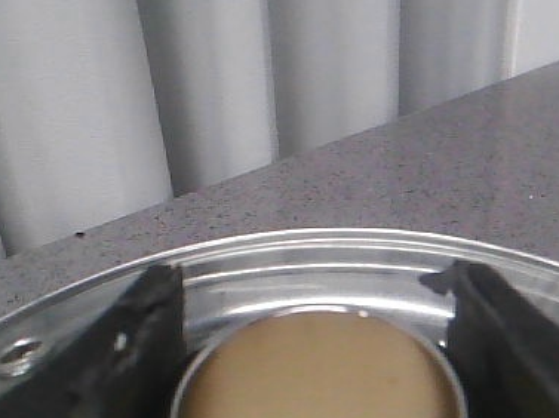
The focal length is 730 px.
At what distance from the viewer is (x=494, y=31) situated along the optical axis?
2.226ft

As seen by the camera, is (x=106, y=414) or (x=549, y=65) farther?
(x=549, y=65)

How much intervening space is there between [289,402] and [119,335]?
0.081 feet

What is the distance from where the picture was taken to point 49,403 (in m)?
0.08

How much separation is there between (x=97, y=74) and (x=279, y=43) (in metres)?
0.14

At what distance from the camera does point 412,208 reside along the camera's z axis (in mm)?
507

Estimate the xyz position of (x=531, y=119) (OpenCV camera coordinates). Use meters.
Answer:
(0.218, -0.077, 0.620)

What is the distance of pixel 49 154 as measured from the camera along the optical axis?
0.48m

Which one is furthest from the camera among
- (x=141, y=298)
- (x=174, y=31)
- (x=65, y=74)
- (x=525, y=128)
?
(x=525, y=128)

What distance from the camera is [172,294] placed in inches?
4.15

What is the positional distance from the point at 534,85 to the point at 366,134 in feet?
0.63

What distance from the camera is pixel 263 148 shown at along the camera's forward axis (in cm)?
56.0

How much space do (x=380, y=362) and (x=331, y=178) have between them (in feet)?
1.46

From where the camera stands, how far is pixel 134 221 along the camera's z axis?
50.3 centimetres

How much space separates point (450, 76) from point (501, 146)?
11.8cm

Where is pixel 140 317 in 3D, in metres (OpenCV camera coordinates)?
(-0.018, 0.014, 0.096)

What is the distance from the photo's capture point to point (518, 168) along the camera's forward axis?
1.804ft

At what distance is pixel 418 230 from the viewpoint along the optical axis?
0.48 meters

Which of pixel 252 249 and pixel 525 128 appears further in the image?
pixel 525 128

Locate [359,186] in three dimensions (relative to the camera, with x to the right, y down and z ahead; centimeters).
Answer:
(5.9, -1.7, 53.5)

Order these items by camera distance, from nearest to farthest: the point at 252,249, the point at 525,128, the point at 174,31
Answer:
the point at 252,249
the point at 174,31
the point at 525,128

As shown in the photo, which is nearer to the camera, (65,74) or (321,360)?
(321,360)

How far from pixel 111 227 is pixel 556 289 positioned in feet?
1.15
